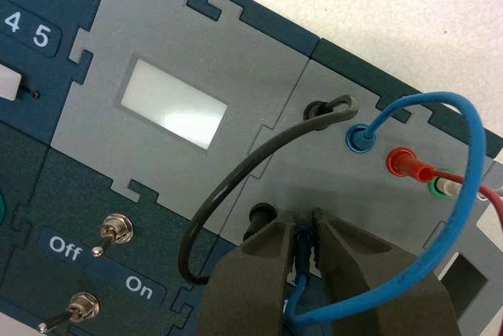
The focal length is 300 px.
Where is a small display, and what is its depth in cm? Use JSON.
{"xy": [173, 104], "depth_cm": 14.4}
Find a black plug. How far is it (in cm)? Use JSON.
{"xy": [261, 212], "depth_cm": 14.2}
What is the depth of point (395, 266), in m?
0.080
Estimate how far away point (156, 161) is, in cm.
14.9
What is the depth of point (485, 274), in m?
0.147
